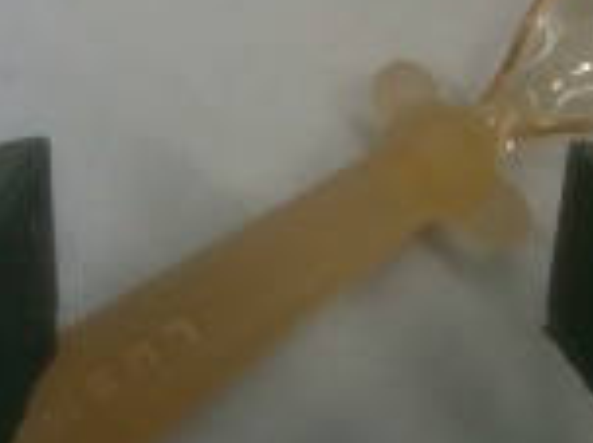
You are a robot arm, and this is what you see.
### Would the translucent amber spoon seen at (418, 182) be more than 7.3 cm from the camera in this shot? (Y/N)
Y

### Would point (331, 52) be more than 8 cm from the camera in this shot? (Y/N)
Y

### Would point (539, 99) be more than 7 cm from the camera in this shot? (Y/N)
Y

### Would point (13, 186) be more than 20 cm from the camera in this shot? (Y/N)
N

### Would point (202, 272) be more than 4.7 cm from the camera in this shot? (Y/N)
Y

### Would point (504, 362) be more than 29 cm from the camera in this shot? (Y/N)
N

